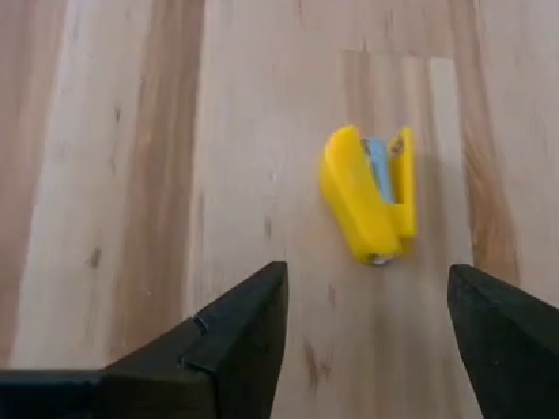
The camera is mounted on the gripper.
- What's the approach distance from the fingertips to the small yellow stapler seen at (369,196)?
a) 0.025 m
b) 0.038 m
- a
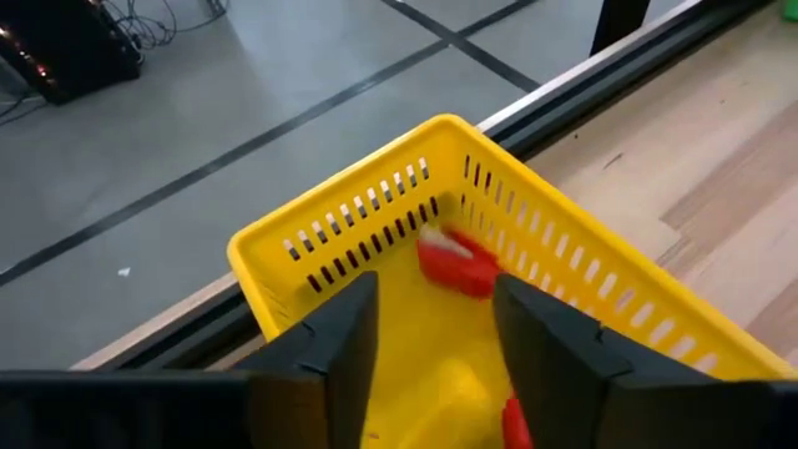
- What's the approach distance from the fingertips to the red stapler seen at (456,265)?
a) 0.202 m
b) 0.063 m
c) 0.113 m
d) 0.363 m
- b
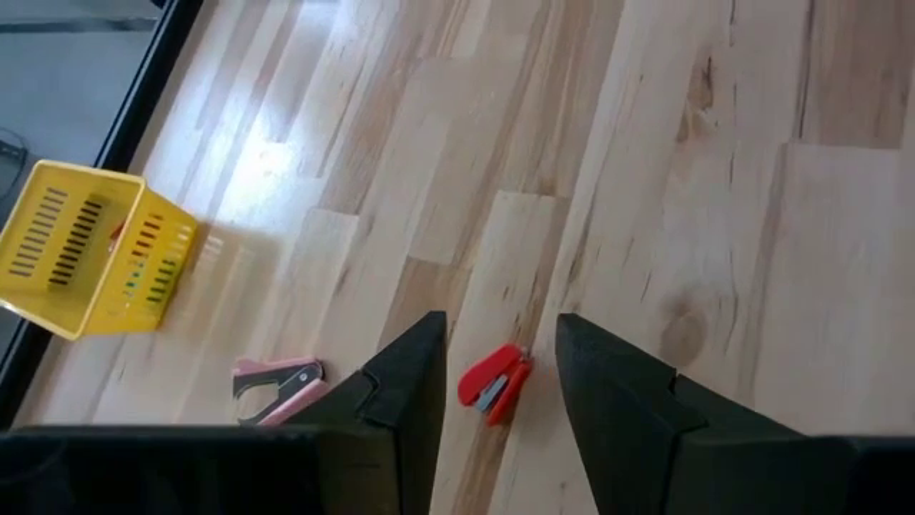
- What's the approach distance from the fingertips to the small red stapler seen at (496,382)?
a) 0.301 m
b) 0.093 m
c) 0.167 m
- b
